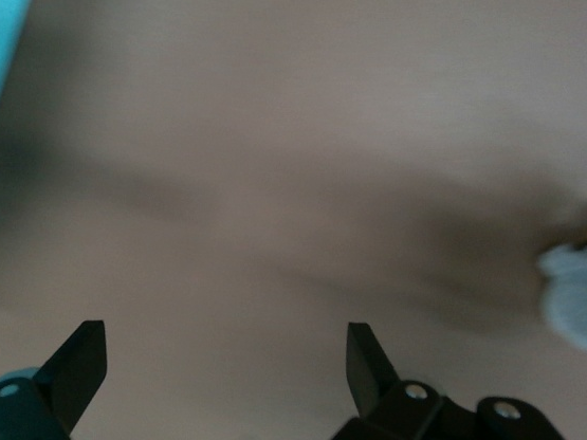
From the hand's current position, the toy at pixel (x=568, y=290) is to the right.
Projected onto the approach axis, the distance from the fingertips to the toy at pixel (x=568, y=290) comes to 138 mm.
